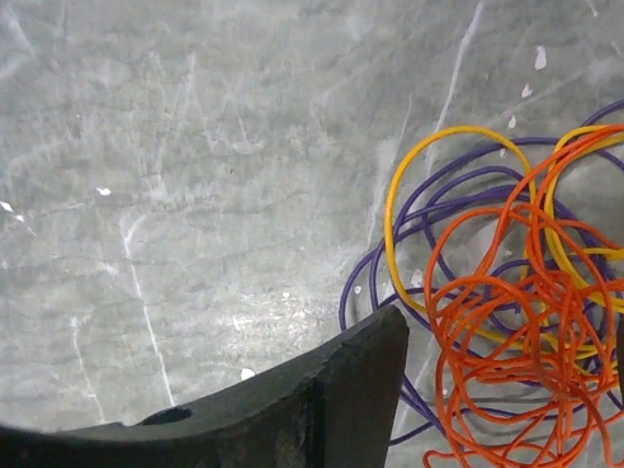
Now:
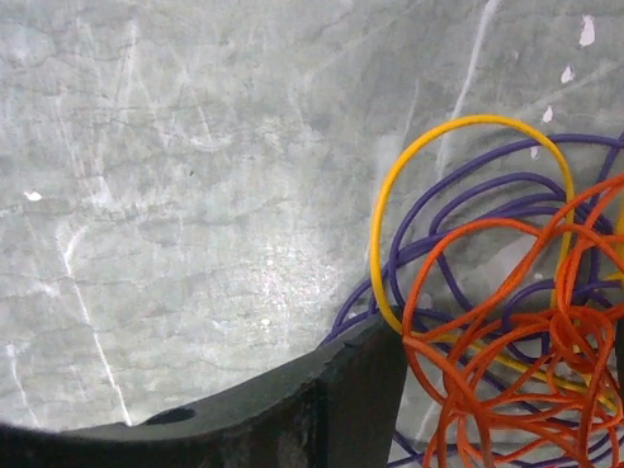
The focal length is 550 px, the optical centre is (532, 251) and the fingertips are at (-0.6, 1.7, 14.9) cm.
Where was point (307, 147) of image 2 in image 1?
[323, 150]
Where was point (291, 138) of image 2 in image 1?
[311, 143]
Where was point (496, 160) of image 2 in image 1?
[473, 160]
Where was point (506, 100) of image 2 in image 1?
[479, 111]
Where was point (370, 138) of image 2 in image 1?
[374, 142]
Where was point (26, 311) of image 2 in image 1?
[89, 287]
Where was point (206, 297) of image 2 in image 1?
[237, 274]
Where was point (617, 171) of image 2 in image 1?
[568, 166]
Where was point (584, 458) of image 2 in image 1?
[561, 411]
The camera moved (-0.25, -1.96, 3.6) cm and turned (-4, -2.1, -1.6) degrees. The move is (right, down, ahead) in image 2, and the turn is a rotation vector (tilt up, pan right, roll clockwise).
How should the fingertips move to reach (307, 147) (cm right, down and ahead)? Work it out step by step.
In image 1: (323, 150)
Lens distortion: small
Corrected for the turn = (323, 150) rotated by (4, 2.1, 1.6) degrees = (346, 106)
Disparity in y = 106 - 147 = -41 px
Pixels from centre = 106 - 251 = -145 px
Depth = (focal length · move down - pixels from centre · move ahead) / disparity = (550 · (-1.96) - (-145) · 3.6) / (-41) = (-1078 - (-522)) / (-41) = -556 / (-41) = 13.6 cm
Right of the camera = (x - centre x) · depth / focal length = (307 - 532) · 13.6 / 550 = -5.6 cm
Down from the camera = (y - centre y) · depth / focal length = (147 - 251) · 13.6 / 550 = -2.6 cm
From the fingertips = (right, down, depth) - fingertips = (-5.6, -2.6, 13.6) - (-0.6, 1.7, 14.9) = (-5.0, -4.3, -1.3) cm
Between the fingers? no
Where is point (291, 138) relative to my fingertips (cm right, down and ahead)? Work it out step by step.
In image 1: (311, 143)
Lens distortion: small
Corrected for the turn = (311, 143) rotated by (4, 2.1, 1.6) degrees = (334, 98)
Disparity in x = 334 - 291 = 43 px
Pixels from centre = 334 - 532 = -198 px
Depth = (focal length · move right - pixels from centre · move ahead) / disparity = (550 · (-0.25) - (-198) · 3.6) / 43 = (-137.5 - (-712.8)) / 43 = 575.3 / 43 = 13.4 cm
Right of the camera = (x - centre x) · depth / focal length = (291 - 532) · 13.4 / 550 = -5.9 cm
Down from the camera = (y - centre y) · depth / focal length = (138 - 251) · 13.4 / 550 = -2.8 cm
From the fingertips = (right, down, depth) - fingertips = (-5.9, -2.8, 13.4) - (-0.6, 1.7, 14.9) = (-5.3, -4.5, -1.5) cm
Between the fingers? no
